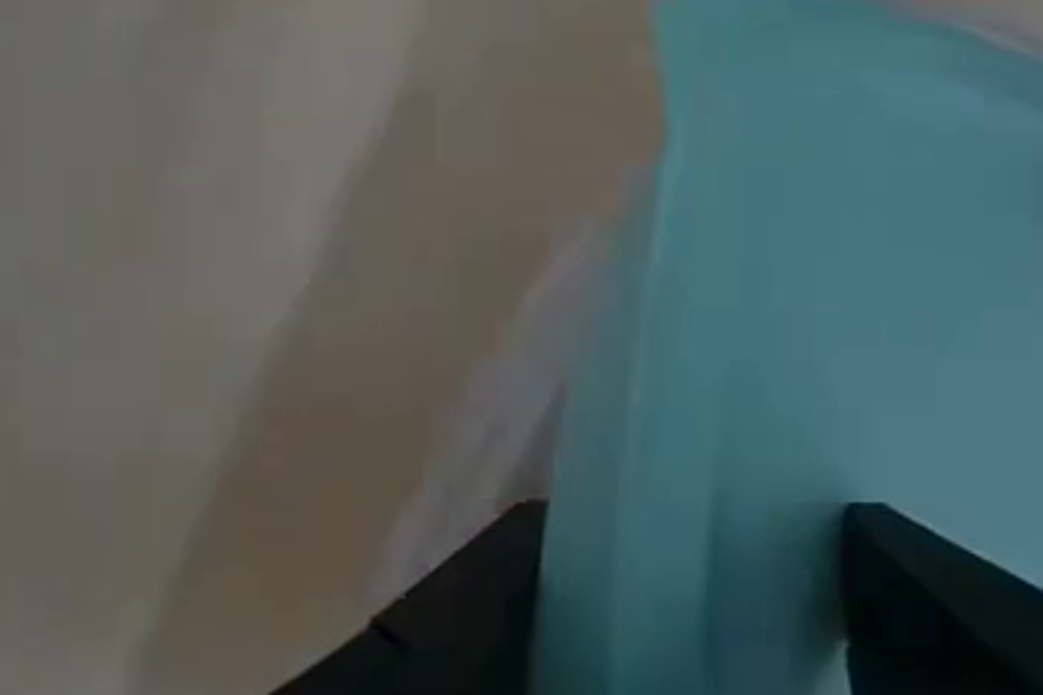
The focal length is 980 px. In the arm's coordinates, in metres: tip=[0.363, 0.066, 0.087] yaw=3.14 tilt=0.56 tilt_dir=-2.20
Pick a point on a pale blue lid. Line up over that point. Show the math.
Pale blue lid: at (975, 311)
Spot straight below the gripper: (704, 538)
Error right in the picture ≈ 0.038 m
Error up in the picture ≈ 0.027 m
Picture right, in the arm's axes = (cos(yaw), sin(yaw)) = (cos(3.14), sin(3.14)) = (-1.000, 0.002)
Picture up, in the arm's axes = (-sin(yaw), cos(yaw)) = (-0.002, -1.000)
Move = error right * picture right + error up * picture up = 0.038 * (-1.000, 0.002) + 0.027 * (-0.002, -1.000) = (-0.038, -0.027) m
New position = tip + move = (0.363, 0.066) + (-0.038, -0.027) = (0.325, 0.039) m
Length of the move = sqrt((-0.038)^2 + (-0.027)^2) = 0.047 m
Already lined up (within 0.02 m)? 0.047 >= 0.02, so no
